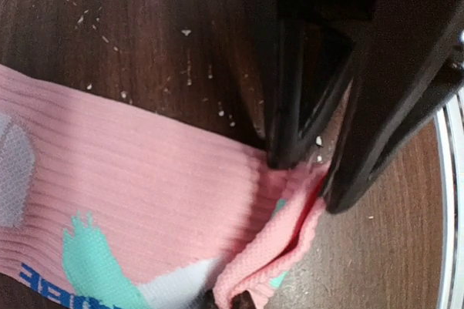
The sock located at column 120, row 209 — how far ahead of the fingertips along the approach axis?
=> 1.1 cm
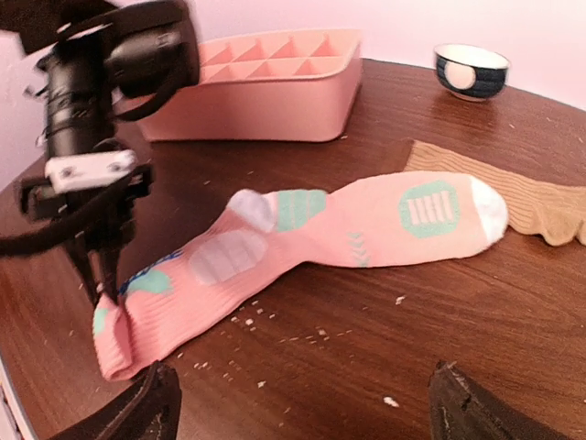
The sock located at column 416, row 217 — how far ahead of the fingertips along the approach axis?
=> 14.2 cm
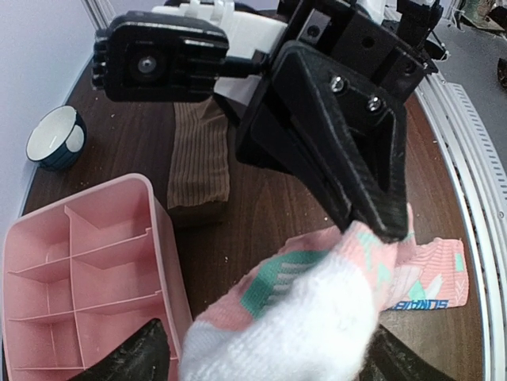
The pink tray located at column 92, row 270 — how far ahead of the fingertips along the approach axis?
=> 14.2 cm
